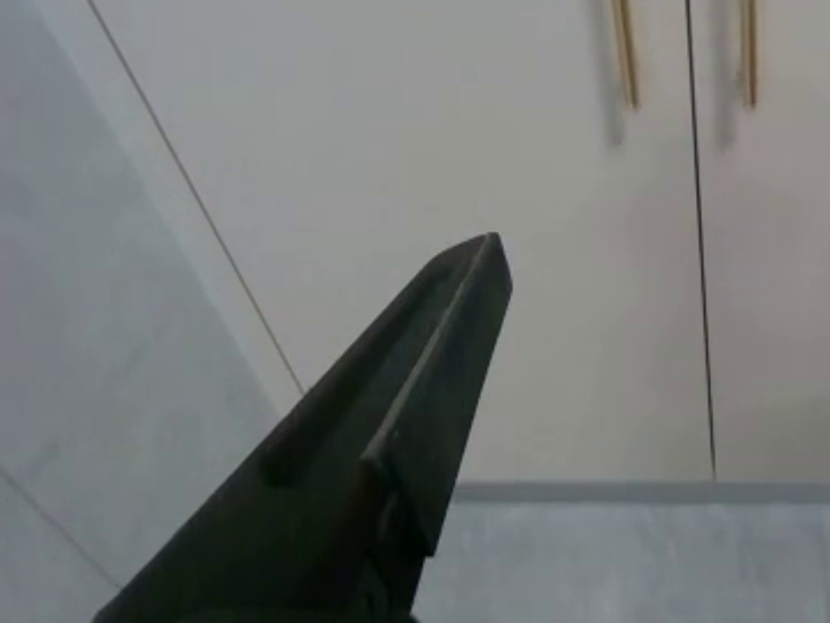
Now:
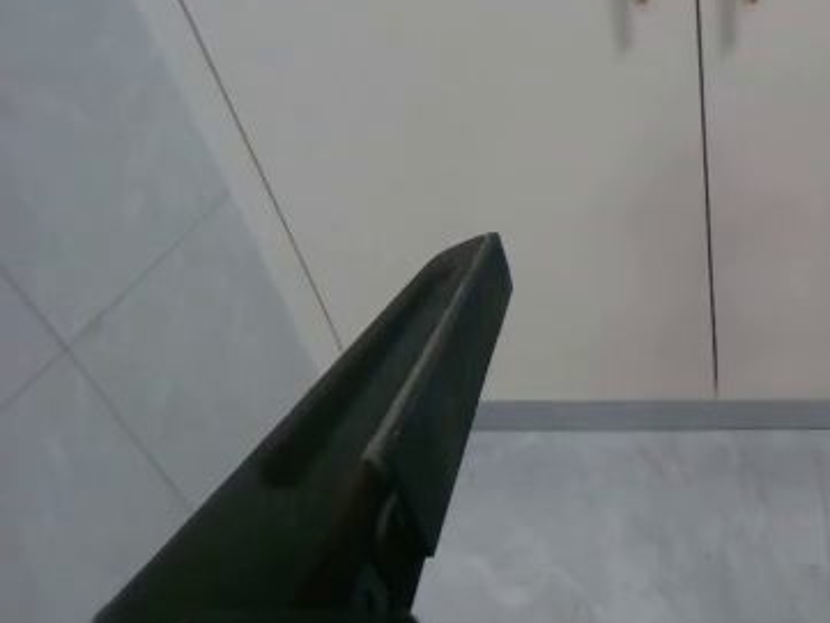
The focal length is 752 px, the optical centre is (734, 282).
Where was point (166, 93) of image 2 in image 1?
[127, 193]
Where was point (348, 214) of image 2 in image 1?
[324, 307]
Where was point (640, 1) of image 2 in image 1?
[632, 104]
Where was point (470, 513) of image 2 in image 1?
[457, 597]
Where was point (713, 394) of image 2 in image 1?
[710, 475]
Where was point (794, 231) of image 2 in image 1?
[794, 321]
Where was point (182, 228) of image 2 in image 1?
[146, 334]
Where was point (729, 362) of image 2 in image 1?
[727, 444]
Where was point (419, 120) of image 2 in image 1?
[397, 217]
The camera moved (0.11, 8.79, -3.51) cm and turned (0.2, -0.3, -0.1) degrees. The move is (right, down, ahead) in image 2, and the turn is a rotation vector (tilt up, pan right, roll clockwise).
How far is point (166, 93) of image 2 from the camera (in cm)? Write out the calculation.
Same point in image 1: (127, 193)
Lens distortion: too large to triangulate
Depth by eye ≈ 60.7 cm
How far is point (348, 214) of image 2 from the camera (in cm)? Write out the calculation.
Same point in image 1: (324, 307)
Lens distortion: small
With the camera's turn undone = (324, 307) rotated by (-0.2, 0.3, 0.1) degrees = (329, 309)
Disparity in y = 309 - 214 = 95 px
Pixels from centre = 309 - 282 = 27 px
Depth = (focal length * move down - pixels from centre * move ahead) / disparity = (752 * 8.79 - 27 * (-3.51)) / 95 = (6610.08 - (-94.77)) / 95 = 6704.85 / 95 = 70.6 cm
